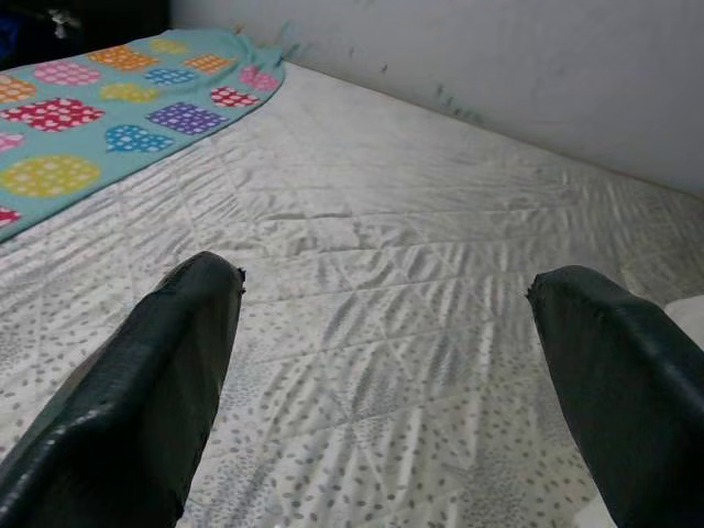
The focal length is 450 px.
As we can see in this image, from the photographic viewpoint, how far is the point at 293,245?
73.5 centimetres

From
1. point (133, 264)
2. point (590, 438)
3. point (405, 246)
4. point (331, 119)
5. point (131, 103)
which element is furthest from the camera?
point (331, 119)

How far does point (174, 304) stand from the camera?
0.072 metres

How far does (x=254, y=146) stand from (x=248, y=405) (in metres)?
0.644

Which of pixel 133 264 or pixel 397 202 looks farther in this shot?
pixel 397 202

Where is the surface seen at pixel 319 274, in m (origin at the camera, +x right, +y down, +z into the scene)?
(-0.048, 0.023, 0.694)

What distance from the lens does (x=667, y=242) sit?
1.046 metres

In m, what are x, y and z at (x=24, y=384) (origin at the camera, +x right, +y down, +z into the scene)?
(-0.339, 0.130, 0.467)

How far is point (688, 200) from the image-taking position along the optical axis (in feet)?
4.152

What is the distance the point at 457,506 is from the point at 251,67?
127.5cm

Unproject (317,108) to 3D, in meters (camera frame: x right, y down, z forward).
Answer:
(-0.091, -0.417, 1.232)

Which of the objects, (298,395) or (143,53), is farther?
(143,53)

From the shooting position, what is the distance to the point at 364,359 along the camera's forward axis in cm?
58.2

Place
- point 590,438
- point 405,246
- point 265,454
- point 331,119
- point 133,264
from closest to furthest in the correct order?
point 590,438
point 265,454
point 133,264
point 405,246
point 331,119

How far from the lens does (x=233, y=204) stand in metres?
0.794

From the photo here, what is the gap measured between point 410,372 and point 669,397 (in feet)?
1.757

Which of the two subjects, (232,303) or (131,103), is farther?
(131,103)

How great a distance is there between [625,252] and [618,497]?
1.055m

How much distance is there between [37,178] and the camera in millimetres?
737

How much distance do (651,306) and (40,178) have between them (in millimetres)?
882

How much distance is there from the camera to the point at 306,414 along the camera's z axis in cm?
50.2

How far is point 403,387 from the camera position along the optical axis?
1.833ft

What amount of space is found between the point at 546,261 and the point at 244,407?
2.119 feet
